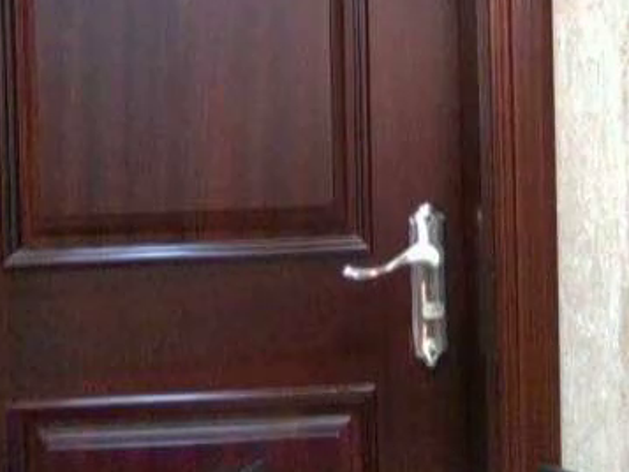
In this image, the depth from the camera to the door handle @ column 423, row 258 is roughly 0.657 m.
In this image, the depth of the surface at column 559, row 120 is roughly 0.593 m.
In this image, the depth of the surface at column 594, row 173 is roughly 0.588 m.
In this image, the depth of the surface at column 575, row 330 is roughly 0.580 m.
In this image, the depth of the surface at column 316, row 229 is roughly 0.701 m.
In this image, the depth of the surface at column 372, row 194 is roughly 0.699 m.
